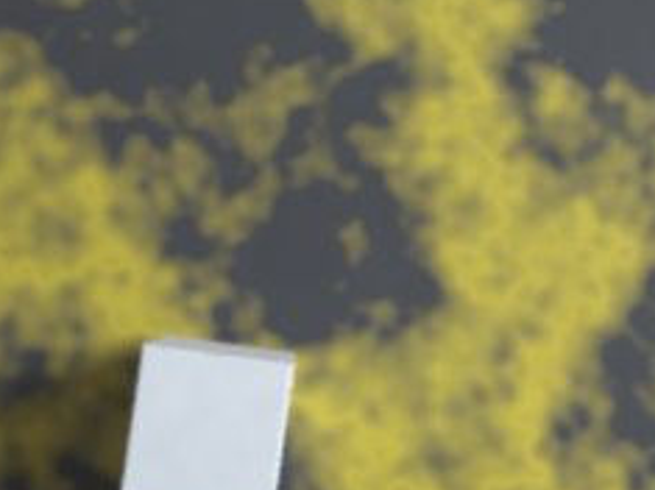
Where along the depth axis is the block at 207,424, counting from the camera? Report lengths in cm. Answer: 13.9 centimeters
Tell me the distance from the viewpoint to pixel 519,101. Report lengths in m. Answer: 0.168 meters
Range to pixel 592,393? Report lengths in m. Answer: 0.165 meters
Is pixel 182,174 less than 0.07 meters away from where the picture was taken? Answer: no
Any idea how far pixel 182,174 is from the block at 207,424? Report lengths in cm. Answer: 5.2 centimeters
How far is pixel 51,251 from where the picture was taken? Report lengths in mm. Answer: 165 millimeters
